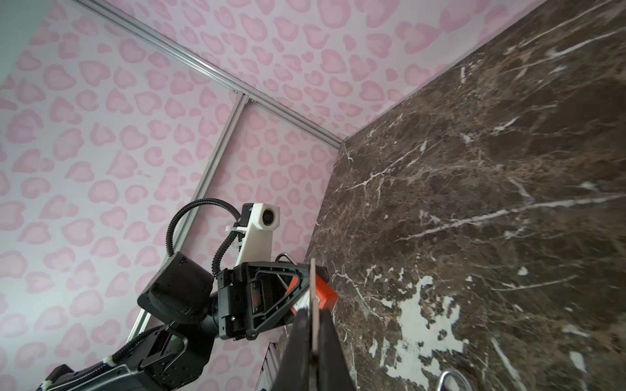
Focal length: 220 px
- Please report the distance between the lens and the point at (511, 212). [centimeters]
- 24.4 cm.
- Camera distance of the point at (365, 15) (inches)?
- 17.3 in.
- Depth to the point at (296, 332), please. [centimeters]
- 7.7 cm.
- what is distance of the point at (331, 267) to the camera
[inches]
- 22.1 in.
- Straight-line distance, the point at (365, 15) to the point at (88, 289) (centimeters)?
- 94.0 cm.
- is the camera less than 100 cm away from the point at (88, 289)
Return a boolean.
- True
